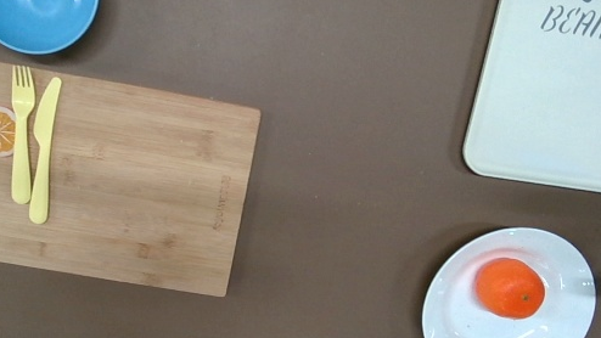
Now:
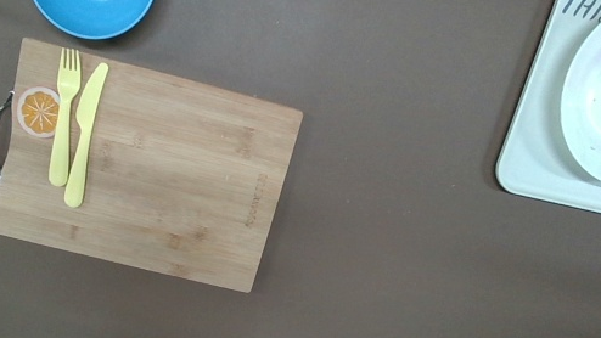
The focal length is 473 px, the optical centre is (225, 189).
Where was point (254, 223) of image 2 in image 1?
[222, 225]
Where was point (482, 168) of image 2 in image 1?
[449, 152]
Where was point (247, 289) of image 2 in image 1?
[221, 294]
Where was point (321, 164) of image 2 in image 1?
[285, 161]
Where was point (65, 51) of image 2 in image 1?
[16, 69]
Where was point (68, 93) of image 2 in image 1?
[23, 109]
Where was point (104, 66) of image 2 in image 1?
[56, 80]
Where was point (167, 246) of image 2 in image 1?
[136, 255]
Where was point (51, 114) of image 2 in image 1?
[9, 133]
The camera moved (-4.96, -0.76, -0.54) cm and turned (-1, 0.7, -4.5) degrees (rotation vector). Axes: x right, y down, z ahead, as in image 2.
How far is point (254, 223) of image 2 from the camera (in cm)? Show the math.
Same point in image 1: (222, 225)
Lens distortion: small
Without the rotation = (222, 225) rotated by (1, -0.7, 4.5) degrees = (214, 216)
Parallax in x = 214 - 254 = -40 px
Pixels from centre = 214 - 225 = -11 px
Depth = (focal length * move right - pixels from centre * move ahead) / parallax = (473 * (-4.96) - (-11) * (-0.54)) / (-40) = (-2346.08 - 5.94) / (-40) = -2352.02 / (-40) = 58.8 cm
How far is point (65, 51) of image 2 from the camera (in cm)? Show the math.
Same point in image 1: (16, 69)
Lens distortion: small
Without the rotation = (16, 69) rotated by (1, -0.7, 4.5) degrees = (19, 43)
Parallax in x = 19 - 65 = -46 px
Pixels from centre = 19 - 225 = -206 px
Depth = (focal length * move right - pixels from centre * move ahead) / parallax = (473 * (-4.96) - (-206) * (-0.54)) / (-46) = (-2346.08 - 111.24) / (-46) = -2457.32 / (-46) = 53.4 cm
